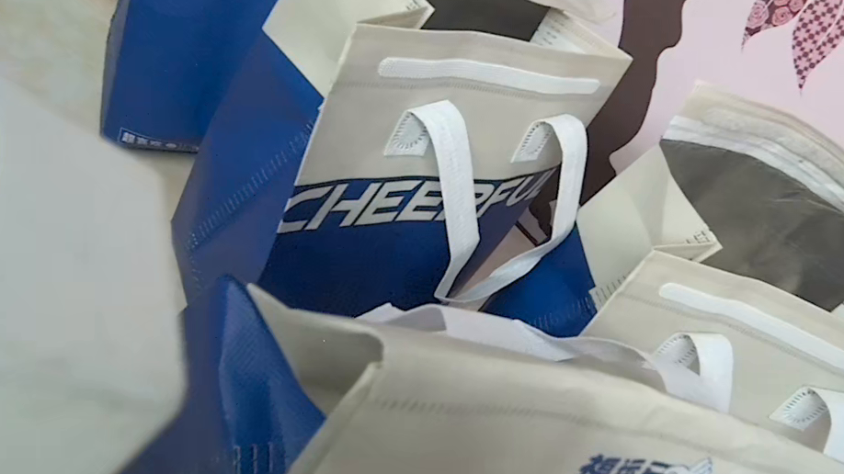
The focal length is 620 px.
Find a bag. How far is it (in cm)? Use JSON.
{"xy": [424, 84], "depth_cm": 30.3}
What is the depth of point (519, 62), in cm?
31.9
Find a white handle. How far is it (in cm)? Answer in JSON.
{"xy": [564, 126], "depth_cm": 35.2}
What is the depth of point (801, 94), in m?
0.533
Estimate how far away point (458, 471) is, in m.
0.145
